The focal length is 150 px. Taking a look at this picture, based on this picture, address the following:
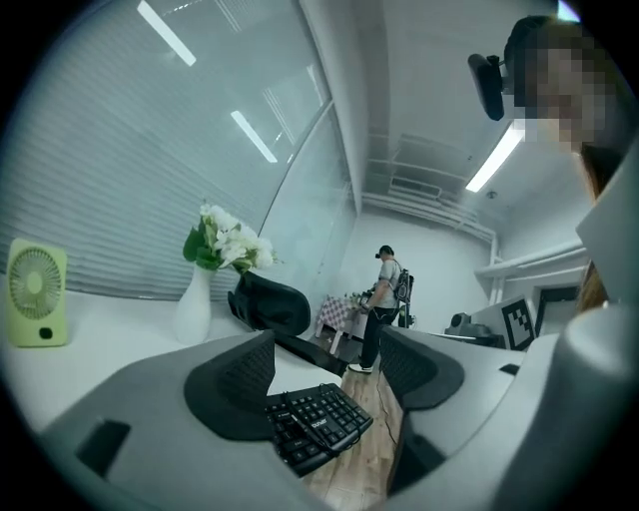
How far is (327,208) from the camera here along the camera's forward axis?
1463 mm

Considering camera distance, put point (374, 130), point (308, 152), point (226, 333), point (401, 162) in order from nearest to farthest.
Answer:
point (226, 333)
point (308, 152)
point (374, 130)
point (401, 162)

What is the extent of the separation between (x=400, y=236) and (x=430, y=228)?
2.244ft

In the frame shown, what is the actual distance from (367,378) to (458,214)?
9.632ft

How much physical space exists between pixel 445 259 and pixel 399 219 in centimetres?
119.6

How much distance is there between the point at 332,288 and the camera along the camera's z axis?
2.603m

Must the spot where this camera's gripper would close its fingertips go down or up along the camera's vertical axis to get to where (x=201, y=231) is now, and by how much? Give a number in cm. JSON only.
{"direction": "up", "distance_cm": 10.8}

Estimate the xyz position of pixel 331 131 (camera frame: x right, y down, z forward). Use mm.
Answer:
(87, -1063, 1076)

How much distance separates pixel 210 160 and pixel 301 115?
0.634 m

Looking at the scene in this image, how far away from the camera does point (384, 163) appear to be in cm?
226.4

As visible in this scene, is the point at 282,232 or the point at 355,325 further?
the point at 355,325

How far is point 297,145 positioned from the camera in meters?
0.776

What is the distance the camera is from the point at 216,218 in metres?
0.252

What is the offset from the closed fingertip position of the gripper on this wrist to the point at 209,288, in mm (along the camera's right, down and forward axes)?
(-286, 31, 207)

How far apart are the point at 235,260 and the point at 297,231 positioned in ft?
2.651

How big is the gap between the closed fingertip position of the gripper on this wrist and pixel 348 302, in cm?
216.5

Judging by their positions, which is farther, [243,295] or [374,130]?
[374,130]

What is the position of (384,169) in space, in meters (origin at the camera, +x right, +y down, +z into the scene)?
(1.138, -1.553, 2.390)

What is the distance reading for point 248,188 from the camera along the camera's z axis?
59.8cm

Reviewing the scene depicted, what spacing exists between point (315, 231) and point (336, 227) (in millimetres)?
627

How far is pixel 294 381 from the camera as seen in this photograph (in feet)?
1.026

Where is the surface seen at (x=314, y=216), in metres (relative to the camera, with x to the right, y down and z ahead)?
(-0.066, -0.329, 1.246)

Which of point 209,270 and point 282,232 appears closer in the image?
point 209,270

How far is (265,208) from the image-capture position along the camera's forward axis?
2.409 ft

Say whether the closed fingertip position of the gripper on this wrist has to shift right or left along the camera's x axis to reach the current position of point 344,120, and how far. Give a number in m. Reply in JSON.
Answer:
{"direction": "right", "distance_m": 0.210}

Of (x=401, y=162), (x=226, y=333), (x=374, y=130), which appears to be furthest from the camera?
(x=401, y=162)

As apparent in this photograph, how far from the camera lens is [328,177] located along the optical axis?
128.7 centimetres
